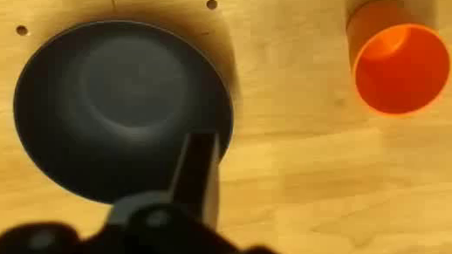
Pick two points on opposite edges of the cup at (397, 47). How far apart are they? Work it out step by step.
True span ≈ 9.5 cm
Endpoints: (393, 0), (405, 115)
Span in pixels = sqrt((405 - 393)^2 + (115 - 0)^2) = 116 px
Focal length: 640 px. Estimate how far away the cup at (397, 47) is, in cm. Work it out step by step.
Distance = focal length * true span / span in pixels = 640 * 9.5 / 116 = 52.4 cm
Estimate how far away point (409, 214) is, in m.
0.658
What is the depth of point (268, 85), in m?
0.575
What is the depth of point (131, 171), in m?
0.577
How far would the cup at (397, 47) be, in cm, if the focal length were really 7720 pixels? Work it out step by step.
Distance = focal length * true span / span in pixels = 7720 * 9.5 / 116 = 632.2 cm
